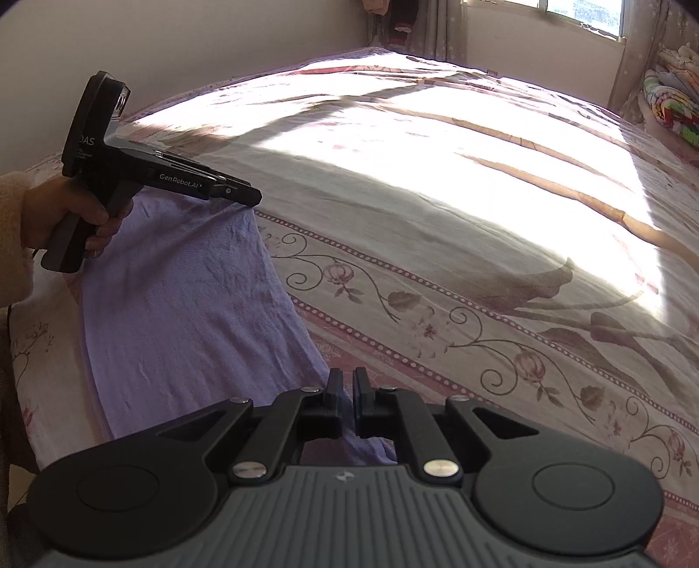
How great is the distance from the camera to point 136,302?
226mm

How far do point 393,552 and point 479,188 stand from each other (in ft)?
1.255

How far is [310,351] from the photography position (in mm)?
197

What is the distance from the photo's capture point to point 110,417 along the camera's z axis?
0.522 feet

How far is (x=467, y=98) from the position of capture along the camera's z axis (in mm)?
672

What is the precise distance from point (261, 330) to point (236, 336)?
0.017 metres

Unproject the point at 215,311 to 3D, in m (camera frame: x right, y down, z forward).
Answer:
(-0.091, 0.010, 0.219)

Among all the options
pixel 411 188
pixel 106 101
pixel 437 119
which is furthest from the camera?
pixel 437 119

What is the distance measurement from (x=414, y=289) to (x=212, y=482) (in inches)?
8.05

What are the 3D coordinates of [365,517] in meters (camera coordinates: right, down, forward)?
(0.004, 0.037, 0.045)

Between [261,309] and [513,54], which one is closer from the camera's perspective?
[261,309]

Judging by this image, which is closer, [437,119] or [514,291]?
[514,291]

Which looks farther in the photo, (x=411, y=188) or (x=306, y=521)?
(x=411, y=188)

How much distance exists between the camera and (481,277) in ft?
0.803

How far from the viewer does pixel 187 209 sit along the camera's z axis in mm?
310

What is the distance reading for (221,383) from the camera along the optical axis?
18.1 cm

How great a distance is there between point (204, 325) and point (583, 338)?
0.281 meters

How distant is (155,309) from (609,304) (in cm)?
38.3

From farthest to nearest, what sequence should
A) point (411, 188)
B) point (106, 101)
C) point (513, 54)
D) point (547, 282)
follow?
point (513, 54), point (411, 188), point (547, 282), point (106, 101)

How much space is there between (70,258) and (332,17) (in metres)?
2.513

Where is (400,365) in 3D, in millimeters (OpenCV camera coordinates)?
(34, 42, 195)

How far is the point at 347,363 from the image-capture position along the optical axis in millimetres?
196

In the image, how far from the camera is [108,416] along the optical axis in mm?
159
